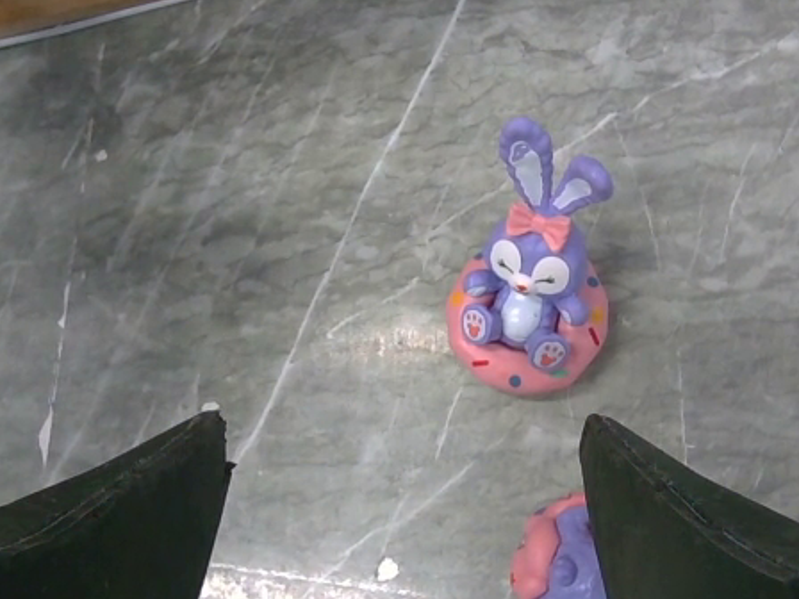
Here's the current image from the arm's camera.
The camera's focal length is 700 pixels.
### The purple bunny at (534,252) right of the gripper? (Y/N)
Y

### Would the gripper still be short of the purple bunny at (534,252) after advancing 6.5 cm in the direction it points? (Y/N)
Y

